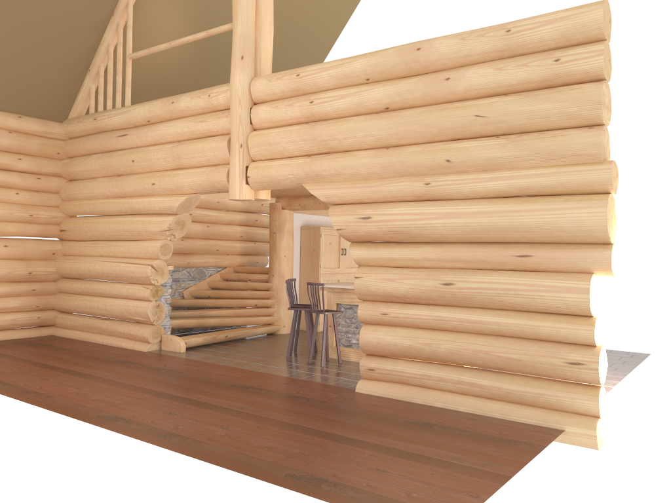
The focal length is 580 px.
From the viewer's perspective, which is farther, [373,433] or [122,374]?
[122,374]

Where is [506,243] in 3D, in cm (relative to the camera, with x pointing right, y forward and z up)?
(197, 668, 9)

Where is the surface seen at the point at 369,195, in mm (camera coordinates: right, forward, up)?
(444, 7643, 737)

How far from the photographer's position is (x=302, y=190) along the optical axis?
11504mm

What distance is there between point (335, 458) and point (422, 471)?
0.77 metres

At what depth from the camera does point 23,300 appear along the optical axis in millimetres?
11521

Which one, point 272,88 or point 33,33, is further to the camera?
point 33,33

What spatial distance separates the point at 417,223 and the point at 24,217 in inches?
329

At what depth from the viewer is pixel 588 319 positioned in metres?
6.06

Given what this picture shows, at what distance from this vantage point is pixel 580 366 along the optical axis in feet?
19.7

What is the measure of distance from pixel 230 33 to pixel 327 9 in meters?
2.81

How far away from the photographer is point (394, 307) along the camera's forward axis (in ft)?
24.2

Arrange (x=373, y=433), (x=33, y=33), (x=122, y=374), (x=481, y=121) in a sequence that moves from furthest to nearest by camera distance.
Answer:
(x=33, y=33)
(x=122, y=374)
(x=481, y=121)
(x=373, y=433)

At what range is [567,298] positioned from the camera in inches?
239

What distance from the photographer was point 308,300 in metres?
13.5

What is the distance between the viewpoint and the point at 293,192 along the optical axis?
469 inches

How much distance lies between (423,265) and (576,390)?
7.33 ft

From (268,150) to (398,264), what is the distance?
9.02ft

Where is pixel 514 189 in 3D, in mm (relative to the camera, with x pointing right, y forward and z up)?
(2001, 6512, 694)

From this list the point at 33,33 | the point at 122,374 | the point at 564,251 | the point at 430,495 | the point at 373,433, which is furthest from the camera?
the point at 33,33

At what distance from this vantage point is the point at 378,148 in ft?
25.3

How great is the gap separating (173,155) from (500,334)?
6.25 m
